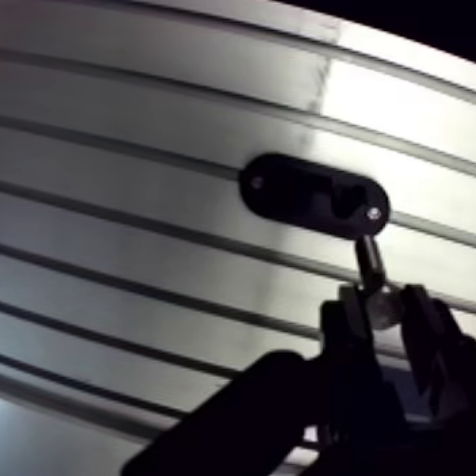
Is the black holder's width under 2.5 cm? Yes or no?
no
The length of the black holder is what? I need it in cm. Answer in a sentence.
The span of the black holder along its longest direction is 10.6 cm.
Which is farther from the spot the photo was taken from, the black holder or the bolt? Answer in a sentence.
Comparing how far the black holder and the bolt are from the camera, the farther is the black holder.
